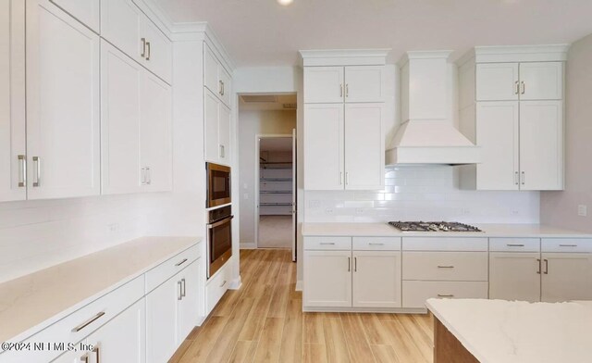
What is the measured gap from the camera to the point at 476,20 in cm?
239

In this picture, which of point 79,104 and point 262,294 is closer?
point 79,104

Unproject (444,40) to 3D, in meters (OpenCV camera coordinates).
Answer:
(1.50, -1.42, 2.72)

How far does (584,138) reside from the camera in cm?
269

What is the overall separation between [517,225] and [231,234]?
3.36m

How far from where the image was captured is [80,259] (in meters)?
1.80

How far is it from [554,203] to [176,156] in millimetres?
4048

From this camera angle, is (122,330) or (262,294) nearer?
(122,330)

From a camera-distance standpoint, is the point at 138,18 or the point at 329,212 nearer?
the point at 138,18

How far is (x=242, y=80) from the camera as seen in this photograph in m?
3.45

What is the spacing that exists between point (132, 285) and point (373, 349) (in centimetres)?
187

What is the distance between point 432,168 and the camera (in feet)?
10.7

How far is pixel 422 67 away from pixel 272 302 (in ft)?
10.3

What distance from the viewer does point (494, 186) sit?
116 inches

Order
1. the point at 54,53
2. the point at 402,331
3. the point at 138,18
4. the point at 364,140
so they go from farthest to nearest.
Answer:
the point at 364,140 > the point at 402,331 > the point at 138,18 > the point at 54,53

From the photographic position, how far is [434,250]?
2.70 meters

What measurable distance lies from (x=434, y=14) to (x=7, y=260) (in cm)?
335

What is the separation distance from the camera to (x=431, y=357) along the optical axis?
2.11 m

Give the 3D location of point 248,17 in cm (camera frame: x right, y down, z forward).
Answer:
(-41, -142, 233)

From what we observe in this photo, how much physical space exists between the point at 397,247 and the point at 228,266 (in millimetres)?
1898

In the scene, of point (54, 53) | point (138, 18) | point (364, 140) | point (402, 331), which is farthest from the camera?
point (364, 140)

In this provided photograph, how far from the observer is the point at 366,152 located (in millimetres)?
2992

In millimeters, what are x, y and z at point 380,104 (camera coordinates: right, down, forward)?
(935, -854, 2984)
